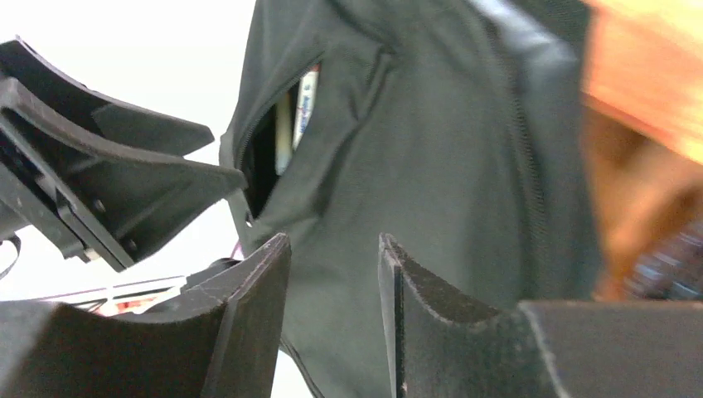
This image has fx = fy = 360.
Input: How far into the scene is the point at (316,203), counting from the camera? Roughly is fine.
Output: 27cm
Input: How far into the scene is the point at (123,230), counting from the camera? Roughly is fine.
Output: 19cm
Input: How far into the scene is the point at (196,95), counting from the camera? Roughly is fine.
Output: 56cm
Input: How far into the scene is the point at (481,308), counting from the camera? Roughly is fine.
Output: 7cm
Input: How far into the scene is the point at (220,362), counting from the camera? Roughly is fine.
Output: 7cm
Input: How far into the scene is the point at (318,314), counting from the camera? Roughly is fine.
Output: 29cm
